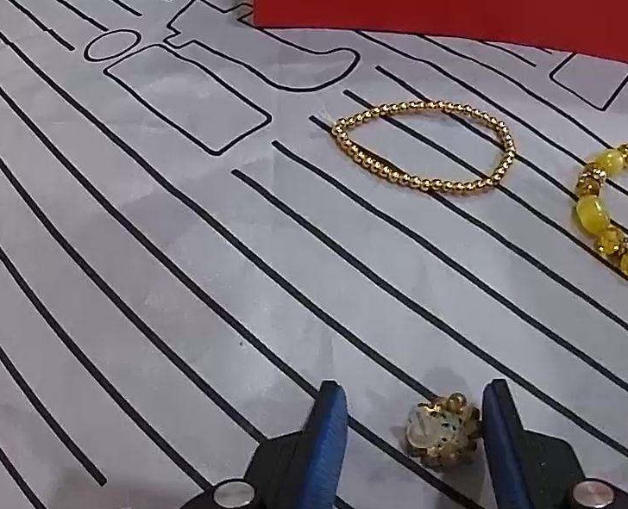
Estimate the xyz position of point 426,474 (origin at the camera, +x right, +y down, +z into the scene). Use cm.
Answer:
(2.6, 5.3, 11.8)

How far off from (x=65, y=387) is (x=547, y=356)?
13.3cm

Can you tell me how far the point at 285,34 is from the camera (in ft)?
0.704

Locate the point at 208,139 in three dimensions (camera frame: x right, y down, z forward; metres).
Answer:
(-0.037, -0.039, 0.178)

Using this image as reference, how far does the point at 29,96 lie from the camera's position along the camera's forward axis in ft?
0.635

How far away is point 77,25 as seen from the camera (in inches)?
8.78

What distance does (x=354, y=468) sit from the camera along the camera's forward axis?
0.391ft

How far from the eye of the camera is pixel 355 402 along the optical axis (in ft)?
0.423

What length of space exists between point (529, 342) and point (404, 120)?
0.301 feet

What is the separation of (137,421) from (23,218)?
0.083 meters

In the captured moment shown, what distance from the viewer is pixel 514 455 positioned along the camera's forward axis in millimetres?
85

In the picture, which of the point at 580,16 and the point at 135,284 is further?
the point at 580,16

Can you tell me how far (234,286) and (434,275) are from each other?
57mm

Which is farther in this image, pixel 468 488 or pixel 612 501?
pixel 468 488

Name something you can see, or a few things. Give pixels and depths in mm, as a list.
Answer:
- small clustered ornament (443,427): 122 mm
- striped bedspread (84,249): 154 mm

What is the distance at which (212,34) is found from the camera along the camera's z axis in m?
0.216

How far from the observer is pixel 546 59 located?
0.209 meters

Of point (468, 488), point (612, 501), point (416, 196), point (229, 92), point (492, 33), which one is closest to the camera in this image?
point (612, 501)
